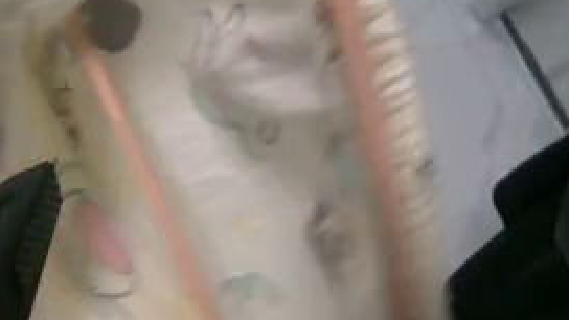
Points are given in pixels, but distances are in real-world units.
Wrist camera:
[INFO] distance pixel column 429, row 72 to pixel column 469, row 95: 0.10 metres
[INFO] Euclidean pixel column 544, row 53–pixel column 526, row 118: 0.16 metres
[INFO] pixel column 461, row 170 range from camera: 1.41 metres
[INFO] pixel column 461, row 170 / pixel column 459, row 82 distance: 0.22 metres
[INFO] estimated depth of pixel column 482, row 42: 1.58 metres
[INFO] pixel column 469, row 95 depth value: 1.51 metres
